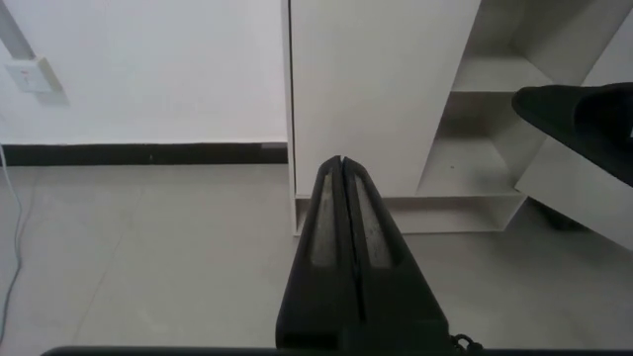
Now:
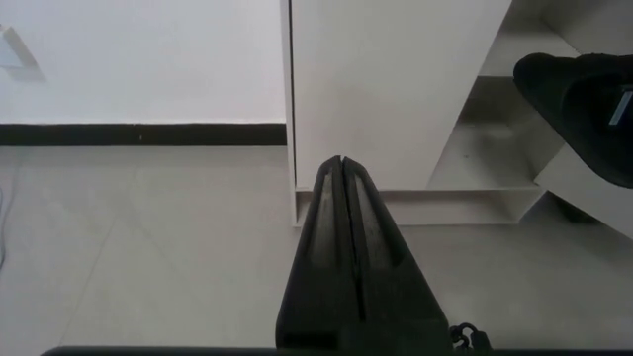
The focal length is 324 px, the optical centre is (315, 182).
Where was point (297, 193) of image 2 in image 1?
[296, 200]
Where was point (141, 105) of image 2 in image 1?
[154, 126]
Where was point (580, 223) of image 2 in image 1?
[564, 231]
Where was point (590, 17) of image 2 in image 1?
[548, 42]
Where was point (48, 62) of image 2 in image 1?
[73, 88]
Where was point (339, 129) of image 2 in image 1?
[334, 138]
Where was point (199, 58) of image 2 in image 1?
[208, 83]
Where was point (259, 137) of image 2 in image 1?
[261, 155]
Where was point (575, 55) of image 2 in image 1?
[542, 76]
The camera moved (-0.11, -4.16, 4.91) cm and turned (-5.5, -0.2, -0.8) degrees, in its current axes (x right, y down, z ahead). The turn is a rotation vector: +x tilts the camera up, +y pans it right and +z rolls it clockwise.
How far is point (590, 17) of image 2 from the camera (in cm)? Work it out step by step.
Match in image 1: (548, 42)
Lens distortion: small
With the camera's turn undone = (548, 42) rotated by (5.5, 0.2, 0.8) degrees = (563, 6)
Shift in x = 563 - 590 = -27 px
Pixels from centre = 563 - 315 = 248 px
Depth = (focal length × move right - pixels from centre × move ahead) / shift = (324 × (-0.11) - 248 × 4.91) / (-27) = (-35.64 - 1217.68) / (-27) = -1253.32 / (-27) = 46.4 cm
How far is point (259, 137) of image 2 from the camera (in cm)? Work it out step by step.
Match in image 1: (261, 155)
Lens distortion: small
With the camera's turn undone = (261, 155) rotated by (5.5, 0.2, 0.8) degrees = (262, 123)
Shift in y = 123 - 137 = -14 px
Pixels from centre = 123 - 182 = -59 px
Depth = (focal length × move down - pixels from centre × move ahead) / shift = (324 × (-4.16) - (-59) × 4.91) / (-14) = (-1347.84 - (-289.69)) / (-14) = -1058.15 / (-14) = 75.6 cm
